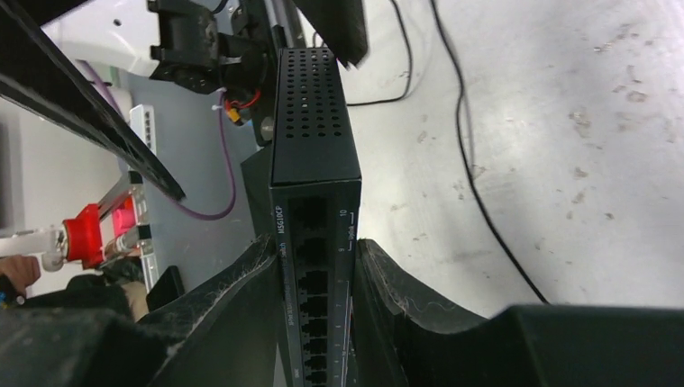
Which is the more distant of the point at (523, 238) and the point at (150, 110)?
The point at (150, 110)
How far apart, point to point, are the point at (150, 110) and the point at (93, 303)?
21.6 inches
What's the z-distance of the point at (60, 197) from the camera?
78.8 inches
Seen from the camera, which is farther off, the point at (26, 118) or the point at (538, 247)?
The point at (26, 118)
